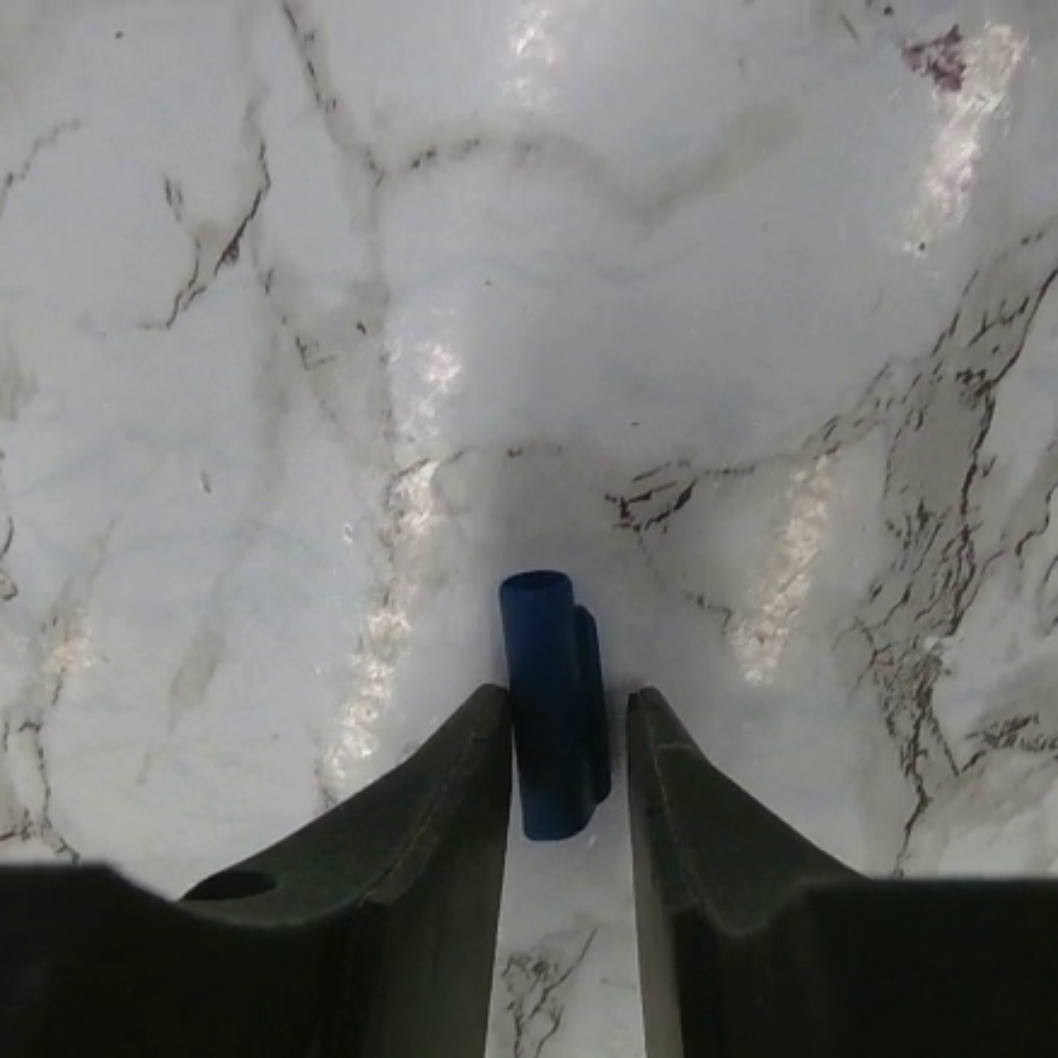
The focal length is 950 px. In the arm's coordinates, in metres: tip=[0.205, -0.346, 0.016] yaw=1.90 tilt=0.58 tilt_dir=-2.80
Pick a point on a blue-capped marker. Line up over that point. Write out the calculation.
Blue-capped marker: at (547, 629)
Spot straight below the gripper: (570, 710)
Offset right in the image: about -0.002 m
Offset up in the image: about 0.015 m
Image right, in the arm's axes = (cos(yaw), sin(yaw)) = (cos(1.90), sin(1.90)) = (-0.323, 0.946)
Image up, in the arm's axes = (-sin(yaw), cos(yaw)) = (-0.946, -0.323)
Move = offset right * image right + offset up * image up = -0.002 * (-0.323, 0.946) + 0.015 * (-0.946, -0.323) = (-0.014, -0.007) m
New position = tip + move = (0.205, -0.346) + (-0.014, -0.007) = (0.191, -0.353) m
Length of the move = sqrt((-0.014)^2 + (-0.007)^2) = 0.016 m
Lined up to begin with (within 0.02 m)? 0.016 < 0.02, so yes
